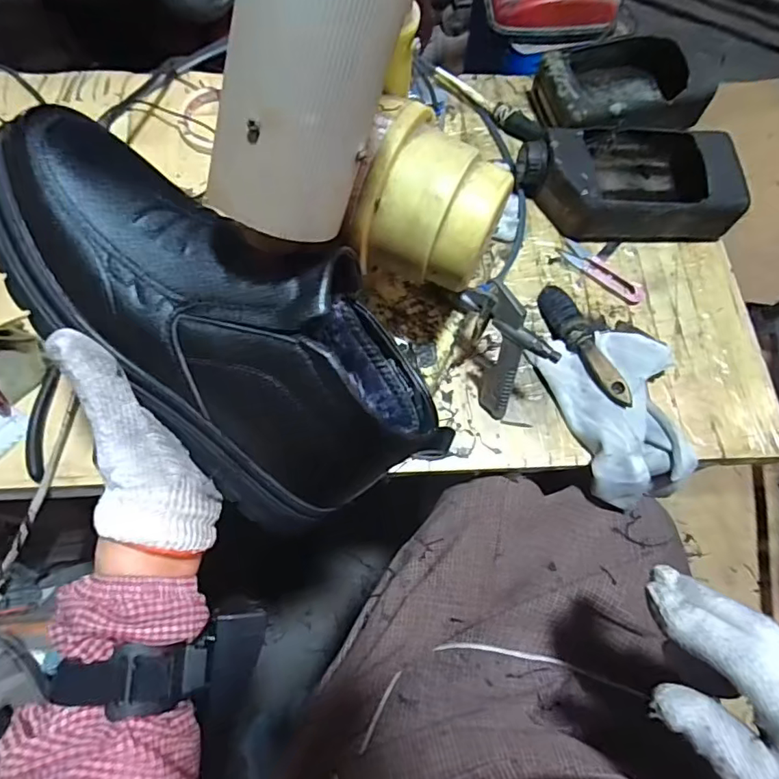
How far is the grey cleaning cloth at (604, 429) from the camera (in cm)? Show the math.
Edges: (594, 332), (671, 493)
Real size: about 17.3 cm
Size in pixels = sqrt((671 - 594)^2 + (493 - 332)^2) = 178 px
Focal length: about 520 px
Depth = focal length * real size / size in pixels = 520 * 17.3 / 178 = 50.5 cm
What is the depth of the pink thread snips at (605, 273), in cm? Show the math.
Edges: (565, 245), (644, 299)
Real size: about 10.2 cm
Size in pixels = sqrt((644 - 565)^2 + (299 - 245)^2) = 96 px
Depth = focal length * real size / size in pixels = 520 * 10.2 / 96 = 55.2 cm
